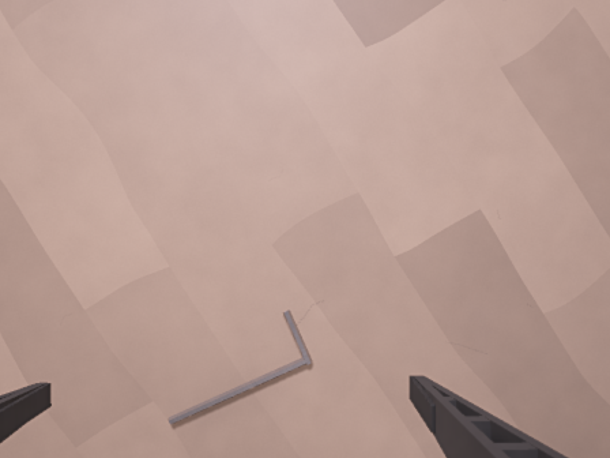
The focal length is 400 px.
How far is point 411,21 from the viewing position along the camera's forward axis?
224 mm

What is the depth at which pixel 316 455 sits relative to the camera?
221 millimetres

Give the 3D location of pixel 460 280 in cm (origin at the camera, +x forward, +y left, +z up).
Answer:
(22.2, -8.8, -2.9)

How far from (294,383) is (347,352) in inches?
1.37

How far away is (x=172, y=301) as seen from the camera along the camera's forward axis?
0.728 feet

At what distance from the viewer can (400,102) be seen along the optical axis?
0.733ft

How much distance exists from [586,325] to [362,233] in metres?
0.138

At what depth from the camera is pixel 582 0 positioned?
0.224 m

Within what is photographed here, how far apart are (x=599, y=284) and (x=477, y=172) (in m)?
0.095

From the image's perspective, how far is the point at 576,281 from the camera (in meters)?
0.222

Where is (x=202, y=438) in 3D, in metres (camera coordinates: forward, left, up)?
(0.221, 0.058, -0.118)

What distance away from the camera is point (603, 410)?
22.2cm

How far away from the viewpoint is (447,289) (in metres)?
0.222

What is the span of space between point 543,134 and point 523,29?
6.0 centimetres

